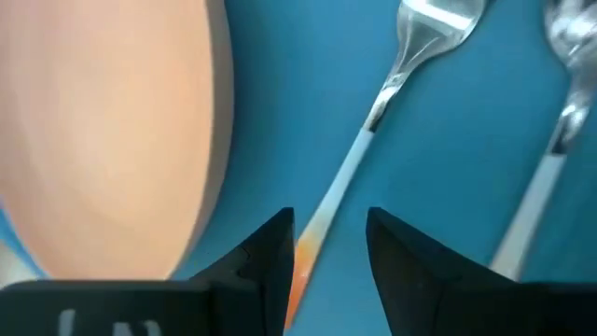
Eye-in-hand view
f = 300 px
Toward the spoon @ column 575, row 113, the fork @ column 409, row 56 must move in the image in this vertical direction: down.
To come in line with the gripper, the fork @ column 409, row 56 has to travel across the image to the left.
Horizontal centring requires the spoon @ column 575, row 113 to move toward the left.
